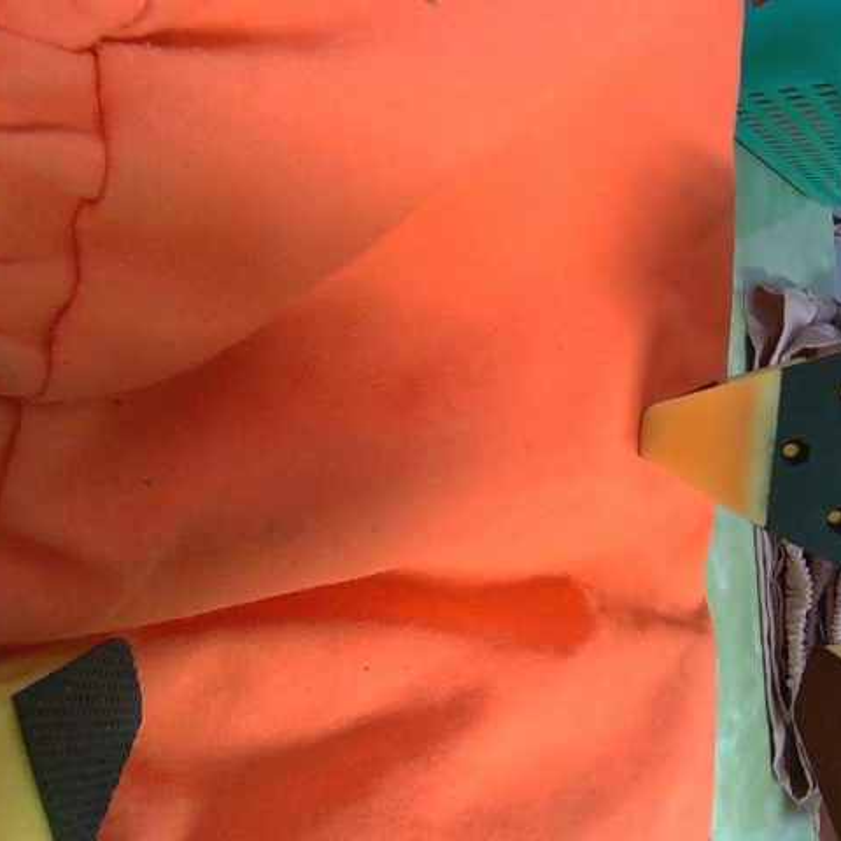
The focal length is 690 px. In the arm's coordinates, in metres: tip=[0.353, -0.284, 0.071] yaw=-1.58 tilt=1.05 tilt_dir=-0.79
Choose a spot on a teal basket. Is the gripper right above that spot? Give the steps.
Teal basket: at (838, 74)
Going straight down, the gripper lands at: (277, 608)
Error right in the picture ≈ 0.215 m
Error up in the picture ≈ 0.197 m
Picture right, in the arm's axes = (cos(yaw), sin(yaw)) = (cos(-1.58), sin(-1.58)) = (-0.009, -1.000)
Picture up, in the arm's axes = (-sin(yaw), cos(yaw)) = (1.000, -0.009)
Move = error right × picture right + error up × picture up = 0.215 × (-0.009, -1.000) + 0.197 × (1.000, -0.009) = (0.195, -0.217) m
Target = tip + move = (0.353, -0.284) + (0.195, -0.217) = (0.548, -0.501) m
Length of the move = √(0.195² + (-0.217)²) = 0.292 m
Lined up (within 0.02 m)? 0.292 ≥ 0.02, so no
